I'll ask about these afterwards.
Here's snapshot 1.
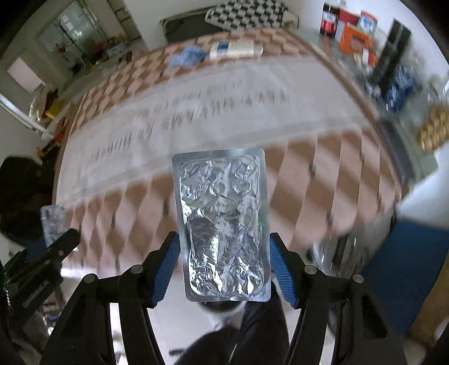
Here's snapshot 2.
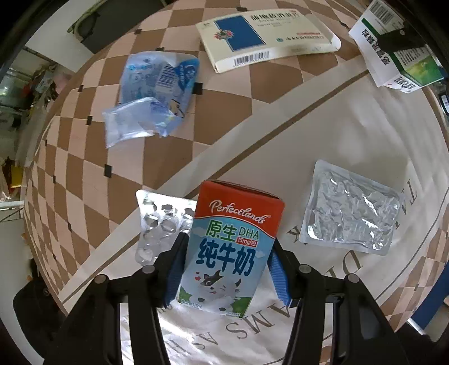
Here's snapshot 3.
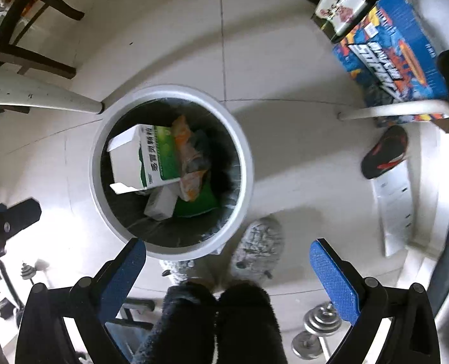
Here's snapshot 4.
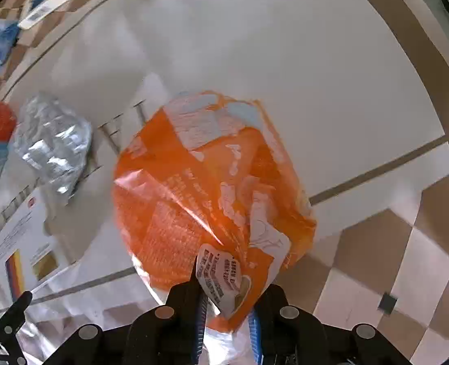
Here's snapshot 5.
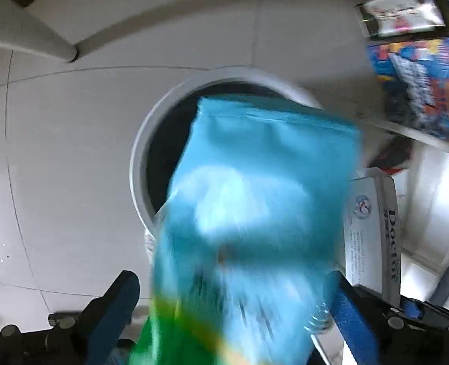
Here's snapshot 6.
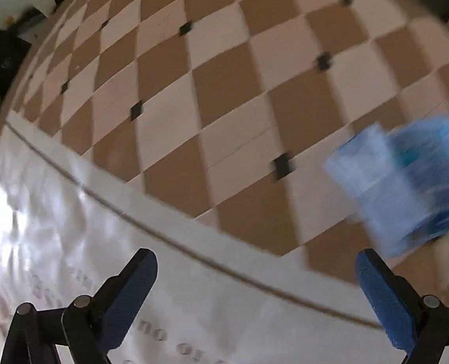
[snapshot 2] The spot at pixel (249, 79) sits 27.3 centimetres from the camera.
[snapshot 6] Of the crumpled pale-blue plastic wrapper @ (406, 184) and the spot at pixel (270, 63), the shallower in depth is the crumpled pale-blue plastic wrapper @ (406, 184).
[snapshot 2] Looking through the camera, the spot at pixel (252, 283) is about 9.8 centimetres away.
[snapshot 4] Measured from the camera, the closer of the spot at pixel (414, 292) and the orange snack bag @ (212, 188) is the orange snack bag @ (212, 188).
